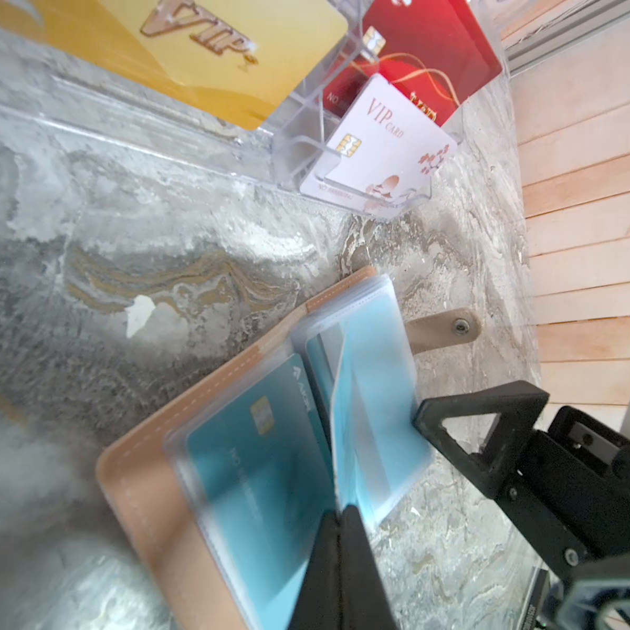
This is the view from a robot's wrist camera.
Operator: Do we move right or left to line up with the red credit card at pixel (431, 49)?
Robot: From what I can see, right.
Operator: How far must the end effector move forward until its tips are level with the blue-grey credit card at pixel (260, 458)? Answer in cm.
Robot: Around 2.8 centimetres to go.
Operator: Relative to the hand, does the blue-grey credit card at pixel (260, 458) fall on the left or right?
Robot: Left, I think.
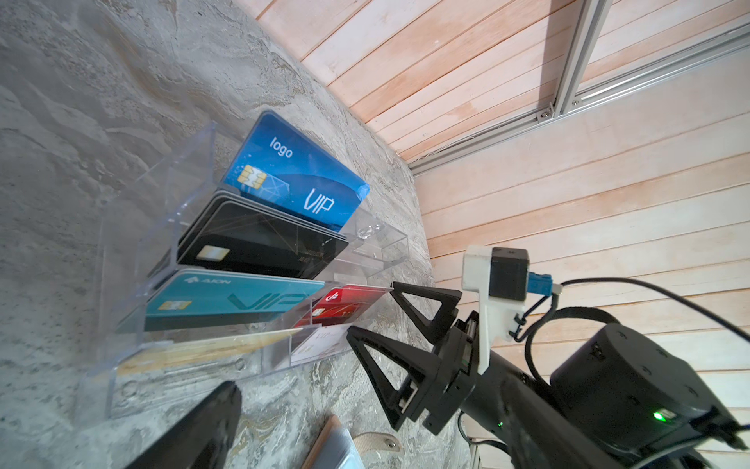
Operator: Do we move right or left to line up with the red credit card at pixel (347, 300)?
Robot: From what I can see, left.
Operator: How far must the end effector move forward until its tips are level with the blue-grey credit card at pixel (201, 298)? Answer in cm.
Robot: Around 3.4 centimetres to go.
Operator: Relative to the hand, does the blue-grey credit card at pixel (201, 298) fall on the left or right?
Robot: Left, I think.
